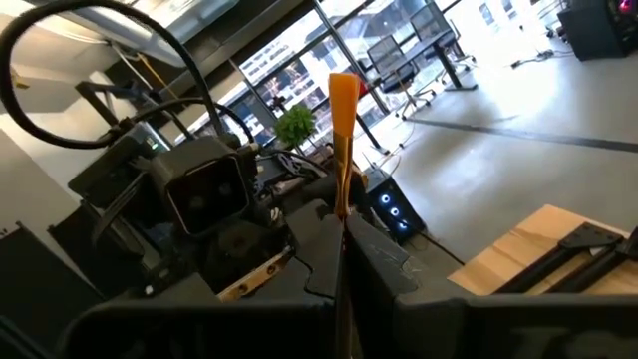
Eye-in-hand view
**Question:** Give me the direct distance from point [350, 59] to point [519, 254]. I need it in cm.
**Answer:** About 428.2 centimeters

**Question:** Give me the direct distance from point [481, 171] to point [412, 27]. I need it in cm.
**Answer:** About 277.0 centimeters

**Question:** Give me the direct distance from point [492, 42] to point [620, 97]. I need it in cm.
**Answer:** About 237.9 centimeters

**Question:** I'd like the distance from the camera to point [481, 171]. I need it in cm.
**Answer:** About 255.9 centimeters

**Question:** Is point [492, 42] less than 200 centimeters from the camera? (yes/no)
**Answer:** No

